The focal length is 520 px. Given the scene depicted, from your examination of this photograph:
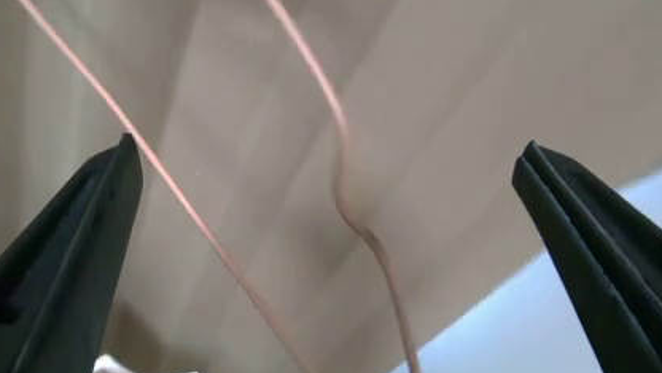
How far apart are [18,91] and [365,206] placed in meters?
0.428

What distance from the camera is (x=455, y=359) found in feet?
2.784

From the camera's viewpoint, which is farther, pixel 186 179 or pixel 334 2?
pixel 186 179

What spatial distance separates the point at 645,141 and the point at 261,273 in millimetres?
525

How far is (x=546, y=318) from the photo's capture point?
70.9 centimetres

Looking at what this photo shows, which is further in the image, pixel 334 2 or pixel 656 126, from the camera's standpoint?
pixel 656 126

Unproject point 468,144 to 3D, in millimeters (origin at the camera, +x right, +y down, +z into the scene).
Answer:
(159, -49, 605)

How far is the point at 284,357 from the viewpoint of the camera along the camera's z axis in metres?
0.977

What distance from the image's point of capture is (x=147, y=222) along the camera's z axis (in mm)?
684

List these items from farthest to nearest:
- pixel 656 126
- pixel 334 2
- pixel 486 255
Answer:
pixel 486 255 → pixel 656 126 → pixel 334 2

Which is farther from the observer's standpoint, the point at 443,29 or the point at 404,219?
the point at 404,219

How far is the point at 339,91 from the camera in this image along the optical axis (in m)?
0.543

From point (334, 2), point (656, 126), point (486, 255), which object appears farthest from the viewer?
point (486, 255)

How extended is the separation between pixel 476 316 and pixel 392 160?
0.351m

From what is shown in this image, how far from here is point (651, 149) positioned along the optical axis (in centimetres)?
61.3

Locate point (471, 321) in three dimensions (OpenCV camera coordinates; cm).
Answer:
(22.4, 21.4, 83.6)

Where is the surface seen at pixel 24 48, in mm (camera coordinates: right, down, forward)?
(-304, -137, 486)

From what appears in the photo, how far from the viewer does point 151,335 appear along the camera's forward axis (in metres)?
0.896

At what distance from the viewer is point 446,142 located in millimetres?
602

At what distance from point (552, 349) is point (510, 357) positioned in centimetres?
7.6

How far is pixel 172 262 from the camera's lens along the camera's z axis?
2.442ft

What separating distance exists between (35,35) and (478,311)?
2.347 ft

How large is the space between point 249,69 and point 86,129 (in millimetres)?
198
